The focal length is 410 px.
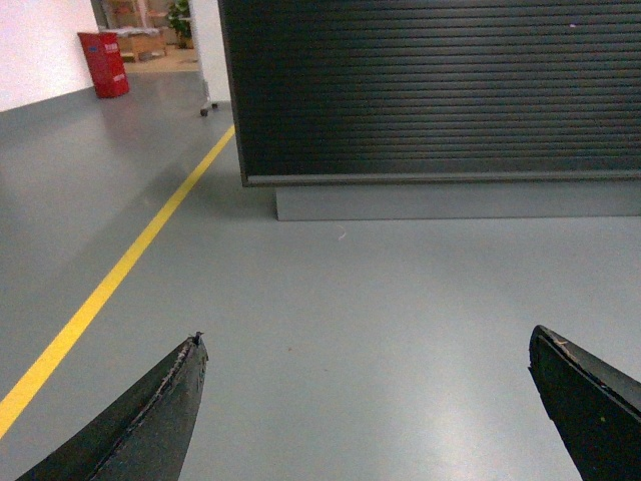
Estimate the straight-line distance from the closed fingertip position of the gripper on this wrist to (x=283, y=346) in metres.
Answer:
0.805

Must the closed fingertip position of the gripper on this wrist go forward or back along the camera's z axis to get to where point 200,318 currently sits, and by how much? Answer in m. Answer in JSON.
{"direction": "forward", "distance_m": 0.854}

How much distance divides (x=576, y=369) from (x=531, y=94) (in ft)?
4.083

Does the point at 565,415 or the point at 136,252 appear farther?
the point at 136,252

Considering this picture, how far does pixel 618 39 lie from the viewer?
105.5 cm

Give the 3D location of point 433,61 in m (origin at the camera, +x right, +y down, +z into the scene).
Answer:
(0.278, -0.505, 1.081)

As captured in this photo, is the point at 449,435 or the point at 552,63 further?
the point at 552,63

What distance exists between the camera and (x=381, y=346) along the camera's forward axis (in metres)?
0.871

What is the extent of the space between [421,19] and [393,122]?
26.7cm

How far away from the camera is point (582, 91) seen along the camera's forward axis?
111.5 cm

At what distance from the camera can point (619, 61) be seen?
1079 mm

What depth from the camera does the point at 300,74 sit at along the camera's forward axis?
109.9 centimetres

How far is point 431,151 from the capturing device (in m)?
1.195

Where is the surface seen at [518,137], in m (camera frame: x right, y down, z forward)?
(0.552, -0.324, 1.175)

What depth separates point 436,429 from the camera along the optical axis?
697mm

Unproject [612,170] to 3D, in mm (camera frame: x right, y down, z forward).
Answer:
(864, -236, 1220)

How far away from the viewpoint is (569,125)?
115.8cm

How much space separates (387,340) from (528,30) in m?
0.882

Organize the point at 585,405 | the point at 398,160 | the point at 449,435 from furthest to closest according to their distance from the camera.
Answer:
the point at 398,160 > the point at 449,435 > the point at 585,405

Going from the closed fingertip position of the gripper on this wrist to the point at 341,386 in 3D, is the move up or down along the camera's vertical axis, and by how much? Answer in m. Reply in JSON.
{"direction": "down", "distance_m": 0.247}

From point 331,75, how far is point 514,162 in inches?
23.78

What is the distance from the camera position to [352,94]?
112.2cm

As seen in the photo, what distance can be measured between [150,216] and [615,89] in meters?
1.500

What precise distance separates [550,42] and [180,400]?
4.227ft

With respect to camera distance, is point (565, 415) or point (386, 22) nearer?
point (565, 415)

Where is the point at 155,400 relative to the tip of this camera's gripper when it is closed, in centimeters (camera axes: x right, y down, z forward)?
(-4.2, 0.7, -2.4)

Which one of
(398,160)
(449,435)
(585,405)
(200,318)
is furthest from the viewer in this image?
(398,160)
